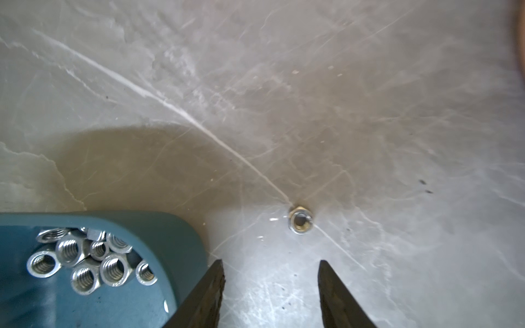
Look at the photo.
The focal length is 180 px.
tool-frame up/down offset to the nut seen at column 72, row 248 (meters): down by 0.040
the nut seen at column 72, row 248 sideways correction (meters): left by 0.163
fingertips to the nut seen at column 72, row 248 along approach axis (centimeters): 4.5
